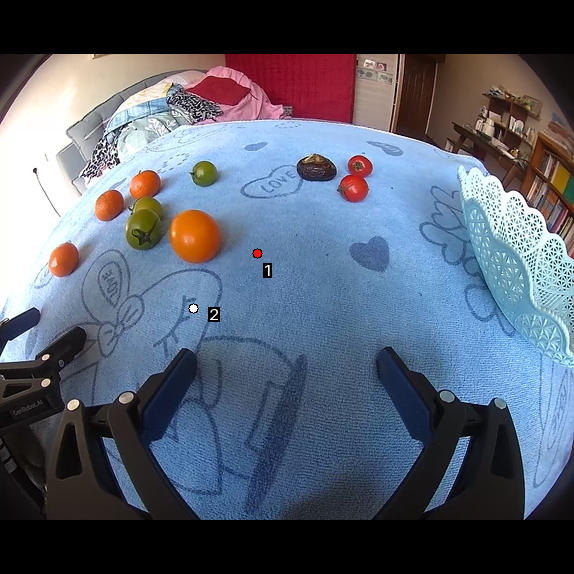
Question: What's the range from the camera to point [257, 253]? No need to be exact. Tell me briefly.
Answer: Depth: 6 inches.

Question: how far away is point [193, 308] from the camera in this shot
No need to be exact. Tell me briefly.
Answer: 5 inches from the camera.

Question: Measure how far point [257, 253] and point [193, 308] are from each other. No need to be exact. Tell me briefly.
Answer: ~2 inches

